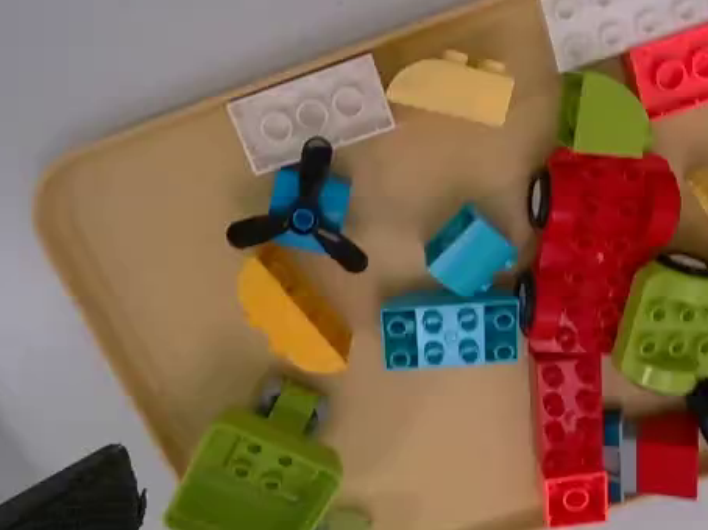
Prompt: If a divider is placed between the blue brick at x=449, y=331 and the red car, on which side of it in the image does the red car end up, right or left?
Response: right

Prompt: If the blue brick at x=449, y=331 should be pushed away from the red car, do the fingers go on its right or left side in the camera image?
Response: right

